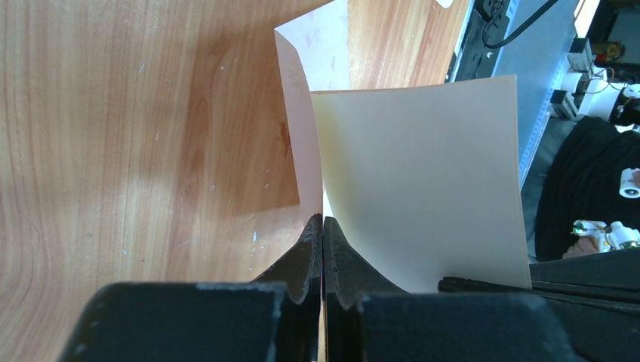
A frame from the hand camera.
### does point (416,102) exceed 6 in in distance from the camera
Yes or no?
no

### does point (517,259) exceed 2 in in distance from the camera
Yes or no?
yes

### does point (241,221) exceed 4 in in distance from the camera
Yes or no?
yes

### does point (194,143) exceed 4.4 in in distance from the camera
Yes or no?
yes

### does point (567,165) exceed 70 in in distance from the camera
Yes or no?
no

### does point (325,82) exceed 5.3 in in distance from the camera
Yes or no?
yes

